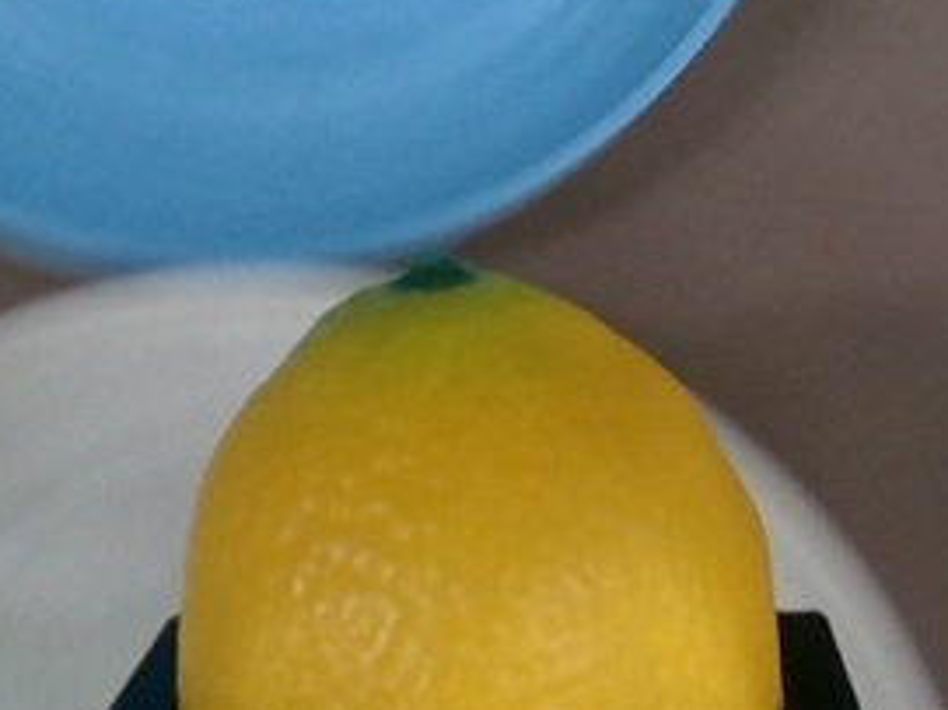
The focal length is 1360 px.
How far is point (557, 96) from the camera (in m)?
0.222
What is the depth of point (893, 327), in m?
0.236
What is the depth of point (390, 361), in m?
0.127
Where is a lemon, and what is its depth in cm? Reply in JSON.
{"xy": [480, 641], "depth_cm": 11.0}
